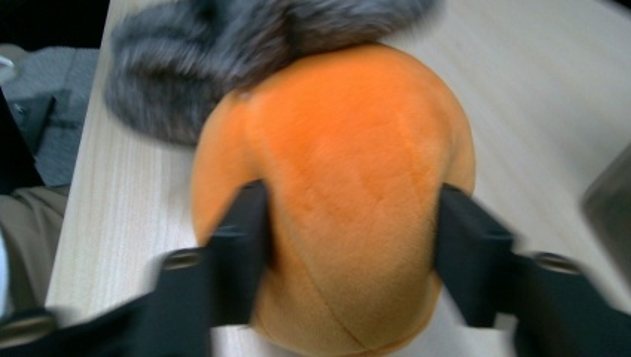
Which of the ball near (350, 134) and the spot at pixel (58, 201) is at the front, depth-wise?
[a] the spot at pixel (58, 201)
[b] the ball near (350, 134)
[b] the ball near (350, 134)
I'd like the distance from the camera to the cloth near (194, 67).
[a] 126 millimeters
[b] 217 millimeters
[a] 126 millimeters
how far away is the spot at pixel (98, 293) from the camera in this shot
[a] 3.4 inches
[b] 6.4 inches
[b] 6.4 inches
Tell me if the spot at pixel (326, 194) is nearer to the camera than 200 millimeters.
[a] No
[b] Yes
[b] Yes
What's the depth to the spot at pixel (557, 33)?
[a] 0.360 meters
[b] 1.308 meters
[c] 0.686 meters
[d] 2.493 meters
[a] 0.360 meters
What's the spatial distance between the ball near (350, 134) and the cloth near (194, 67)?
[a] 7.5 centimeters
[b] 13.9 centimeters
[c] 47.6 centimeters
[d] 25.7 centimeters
[a] 7.5 centimeters
